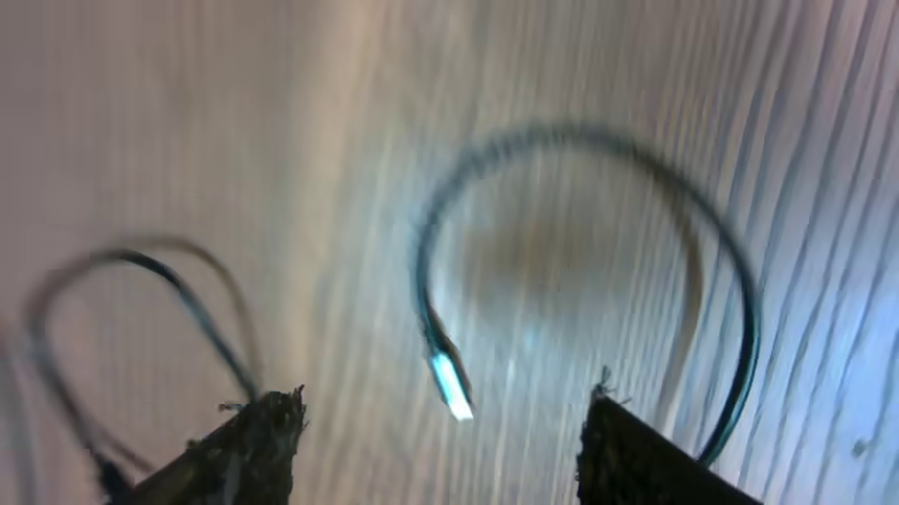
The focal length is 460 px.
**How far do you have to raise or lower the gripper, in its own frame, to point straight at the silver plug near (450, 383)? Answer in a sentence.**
In the gripper's own frame, the vertical correction needed to align with the silver plug near (450, 383) is 0.057 m down.

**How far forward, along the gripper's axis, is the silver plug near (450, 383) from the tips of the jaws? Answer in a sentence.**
Depth-wise, along the approach, the silver plug near (450, 383) lies in front of the fingers by 0.076 m.

